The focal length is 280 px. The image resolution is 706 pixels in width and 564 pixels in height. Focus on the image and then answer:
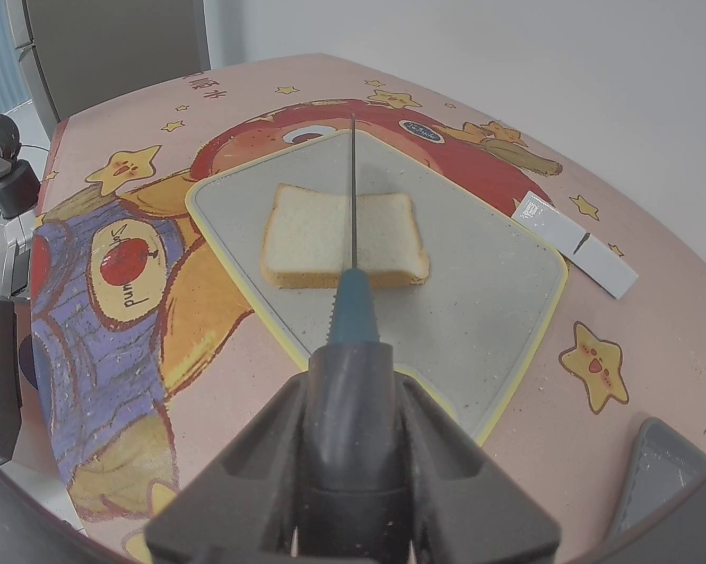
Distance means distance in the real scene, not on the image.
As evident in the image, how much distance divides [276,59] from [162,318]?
0.60 meters

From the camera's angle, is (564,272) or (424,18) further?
(424,18)

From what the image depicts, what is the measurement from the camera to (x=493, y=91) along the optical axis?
0.34 m

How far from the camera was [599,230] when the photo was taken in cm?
22.6

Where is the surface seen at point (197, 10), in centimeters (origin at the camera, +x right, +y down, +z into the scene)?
(-46.7, -76.7, 48.6)

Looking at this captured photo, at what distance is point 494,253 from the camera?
0.616ft

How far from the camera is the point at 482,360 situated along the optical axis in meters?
0.14

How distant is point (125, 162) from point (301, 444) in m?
0.31

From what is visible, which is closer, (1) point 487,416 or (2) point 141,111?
(1) point 487,416

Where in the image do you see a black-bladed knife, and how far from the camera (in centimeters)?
[353, 190], 19.3 centimeters

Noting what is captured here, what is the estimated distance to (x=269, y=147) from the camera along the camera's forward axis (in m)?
0.25

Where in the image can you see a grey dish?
(659, 475)

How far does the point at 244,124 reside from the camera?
0.27 metres

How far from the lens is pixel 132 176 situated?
206mm

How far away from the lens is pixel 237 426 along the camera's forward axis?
11.7cm

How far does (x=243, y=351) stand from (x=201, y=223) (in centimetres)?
10.2

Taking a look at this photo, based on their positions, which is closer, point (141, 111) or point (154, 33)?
point (141, 111)

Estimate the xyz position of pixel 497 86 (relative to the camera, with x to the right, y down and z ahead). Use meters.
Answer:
(0.230, -0.298, 0.328)

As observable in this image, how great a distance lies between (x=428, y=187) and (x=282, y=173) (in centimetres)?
12.7
